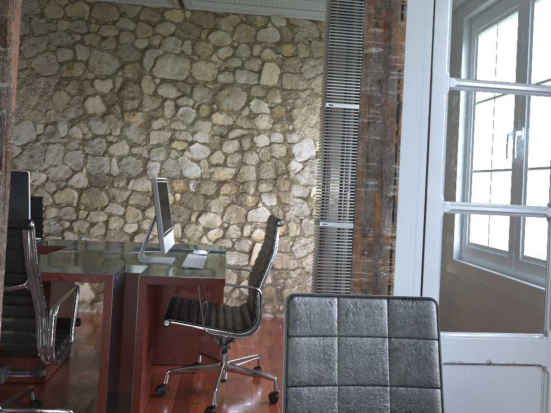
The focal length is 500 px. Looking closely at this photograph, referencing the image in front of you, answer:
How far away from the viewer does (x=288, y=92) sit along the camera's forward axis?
4619 millimetres

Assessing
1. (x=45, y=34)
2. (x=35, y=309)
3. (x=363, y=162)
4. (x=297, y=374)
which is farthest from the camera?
(x=45, y=34)

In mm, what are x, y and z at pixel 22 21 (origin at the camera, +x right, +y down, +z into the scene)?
(-2233, -1629, 4352)

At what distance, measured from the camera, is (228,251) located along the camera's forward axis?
182 inches

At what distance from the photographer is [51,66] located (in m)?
4.40

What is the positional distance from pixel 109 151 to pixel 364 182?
3344mm

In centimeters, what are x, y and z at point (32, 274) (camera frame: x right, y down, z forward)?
(-97, 27, 203)

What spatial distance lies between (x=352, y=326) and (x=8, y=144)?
1269mm

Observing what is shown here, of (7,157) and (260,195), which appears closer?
(7,157)

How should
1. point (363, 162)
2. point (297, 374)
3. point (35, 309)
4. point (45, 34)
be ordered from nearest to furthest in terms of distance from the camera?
point (297, 374), point (363, 162), point (35, 309), point (45, 34)

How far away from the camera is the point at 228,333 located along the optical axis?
2.72 meters

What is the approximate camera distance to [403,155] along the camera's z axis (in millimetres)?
1705

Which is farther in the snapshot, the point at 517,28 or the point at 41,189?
the point at 41,189

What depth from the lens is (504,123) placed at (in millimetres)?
1749

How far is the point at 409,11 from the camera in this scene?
5.52 feet

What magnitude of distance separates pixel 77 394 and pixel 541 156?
260 centimetres

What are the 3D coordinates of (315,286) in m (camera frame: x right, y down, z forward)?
(0.13, 0.27, 1.70)

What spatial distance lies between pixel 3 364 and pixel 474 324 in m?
1.98

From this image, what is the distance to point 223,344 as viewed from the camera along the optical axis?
9.15ft

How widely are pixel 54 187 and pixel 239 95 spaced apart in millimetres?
1841

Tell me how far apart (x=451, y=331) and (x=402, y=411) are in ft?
1.67

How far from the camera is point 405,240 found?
1719 millimetres

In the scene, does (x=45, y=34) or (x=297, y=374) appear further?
(x=45, y=34)
